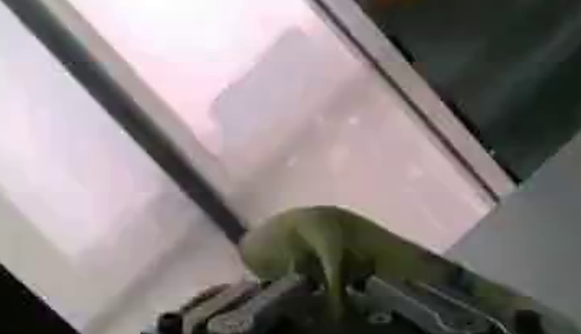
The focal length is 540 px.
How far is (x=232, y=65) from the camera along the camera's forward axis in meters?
1.716

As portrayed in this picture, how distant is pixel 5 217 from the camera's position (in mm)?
1878

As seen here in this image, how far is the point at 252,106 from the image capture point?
5.727 feet

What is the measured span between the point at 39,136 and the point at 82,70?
0.275m

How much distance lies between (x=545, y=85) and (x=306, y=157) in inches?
29.56

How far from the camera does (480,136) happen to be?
3.436ft

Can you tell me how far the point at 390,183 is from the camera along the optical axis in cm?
177.4

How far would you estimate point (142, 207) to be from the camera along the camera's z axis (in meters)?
1.852

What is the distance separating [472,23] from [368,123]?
1.483ft

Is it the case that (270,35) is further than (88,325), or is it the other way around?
(88,325)

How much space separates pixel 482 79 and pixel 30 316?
1.067 metres

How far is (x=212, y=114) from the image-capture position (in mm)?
1759

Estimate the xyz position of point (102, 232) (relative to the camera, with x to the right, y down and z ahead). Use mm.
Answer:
(-648, 222, 1877)

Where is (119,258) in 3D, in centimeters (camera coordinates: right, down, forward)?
(-59.0, 31.4, 189.5)

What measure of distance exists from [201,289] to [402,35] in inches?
43.08

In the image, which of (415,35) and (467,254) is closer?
(467,254)

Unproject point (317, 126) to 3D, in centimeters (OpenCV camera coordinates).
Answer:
(8.8, -13.4, 174.5)

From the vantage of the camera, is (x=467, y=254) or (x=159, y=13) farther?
(x=159, y=13)

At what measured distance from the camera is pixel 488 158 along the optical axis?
3.495 ft

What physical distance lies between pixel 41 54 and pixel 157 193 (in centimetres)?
59.0

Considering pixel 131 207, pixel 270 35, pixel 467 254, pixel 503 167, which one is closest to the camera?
pixel 467 254

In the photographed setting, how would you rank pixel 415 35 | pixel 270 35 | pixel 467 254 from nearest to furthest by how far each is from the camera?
pixel 467 254
pixel 415 35
pixel 270 35

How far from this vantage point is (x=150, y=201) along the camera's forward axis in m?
1.844
